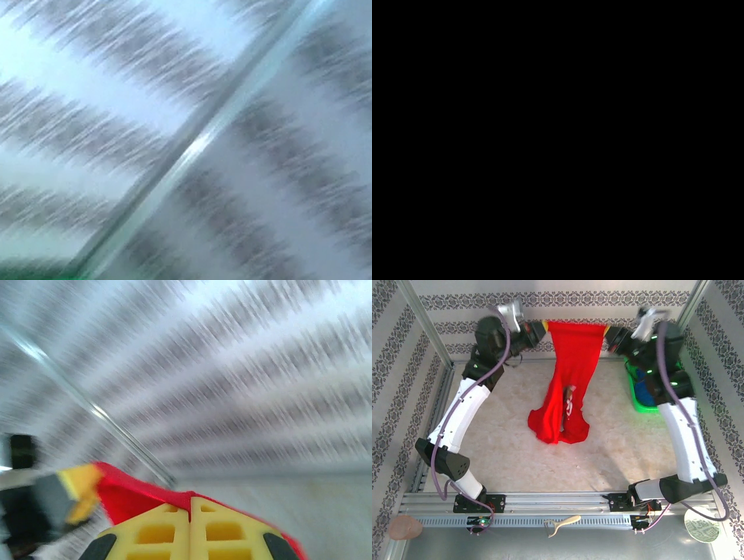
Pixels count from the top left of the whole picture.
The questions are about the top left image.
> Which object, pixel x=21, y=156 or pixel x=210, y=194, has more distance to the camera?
Pixel x=210, y=194.
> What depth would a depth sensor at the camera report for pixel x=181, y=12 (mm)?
630mm.
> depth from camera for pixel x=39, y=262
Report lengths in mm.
793mm.
